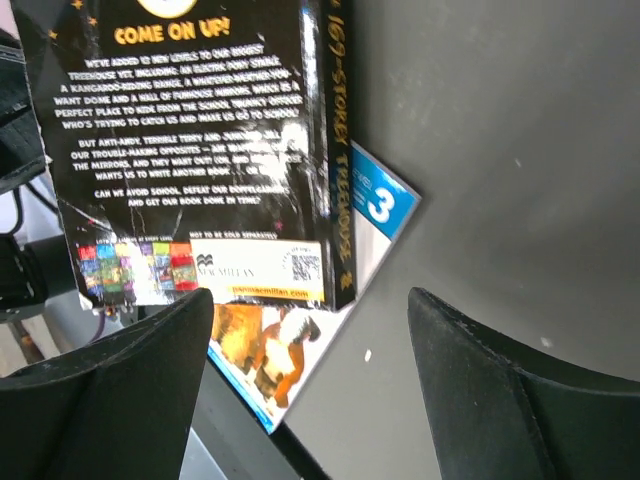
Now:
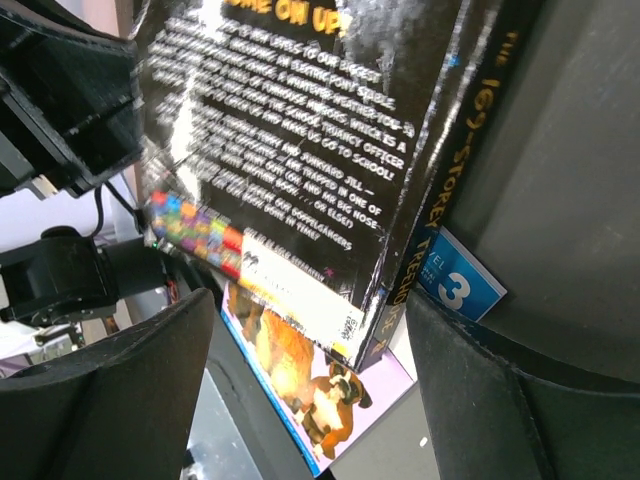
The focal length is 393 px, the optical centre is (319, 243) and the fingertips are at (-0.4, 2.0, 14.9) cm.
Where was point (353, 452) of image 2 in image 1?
[307, 391]
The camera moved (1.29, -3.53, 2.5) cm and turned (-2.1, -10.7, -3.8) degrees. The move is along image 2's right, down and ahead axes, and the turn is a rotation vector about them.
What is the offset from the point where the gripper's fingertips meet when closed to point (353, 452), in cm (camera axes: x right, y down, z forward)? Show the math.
Same point in image 1: (307, 391)
Lens distortion: small
Without the rotation = (307, 391) rotated by (2.1, 10.7, 3.8) degrees = (371, 377)
Disparity in y = 377 - 452 = -75 px
Pixels from centre = 377 - 243 = 134 px
Depth = (focal length * move down - pixels from centre * move ahead) / disparity = (393 * (-3.53) - 134 * 2.5) / (-75) = (-1387.29 - 335) / (-75) = -1722.29 / (-75) = 23.0 cm
Right of the camera = (x - centre x) * depth / focal length = (353 - 319) * 23.0 / 393 = 2.0 cm
Down from the camera = (y - centre y) * depth / focal length = (452 - 243) * 23.0 / 393 = 12.2 cm
Offset = (right, down, depth) - fingertips = (2.0, 12.2, 23.0) - (-0.4, 2.0, 14.9) = (2.4, 10.2, 8.1) cm
If I closed now, would that point be between the fingertips? no
